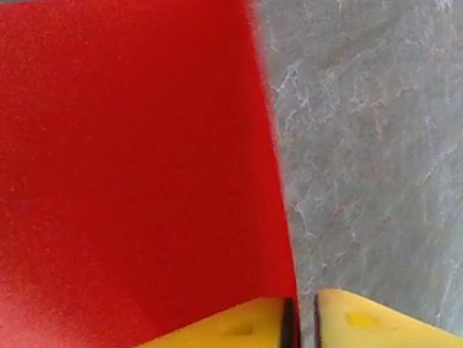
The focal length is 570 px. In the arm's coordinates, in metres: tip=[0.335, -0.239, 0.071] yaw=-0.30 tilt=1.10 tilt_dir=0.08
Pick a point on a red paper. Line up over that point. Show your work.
Red paper: at (63, 154)
Spot straight below the gripper: (94, 265)
Gap right in the picture ≈ -0.005 m
Gap up in the picture ≈ 0.025 m
Picture right, in the arm's axes = (cos(yaw), sin(yaw)) = (cos(-0.30), sin(-0.30)) = (0.955, -0.296)
Picture up, in the arm's axes = (-sin(yaw), cos(yaw)) = (0.296, 0.955)
Move = gap right * picture right + gap up * picture up = -0.005 * (0.955, -0.296) + 0.025 * (0.296, 0.955) = (0.003, 0.025) m
New position = tip + move = (0.335, -0.239) + (0.003, 0.025) = (0.338, -0.214) m
Distance to move = sqrt(0.003^2 + 0.025^2) = 0.025 m
Lined up before moving (within 0.02 m)? 0.025 >= 0.02, so no
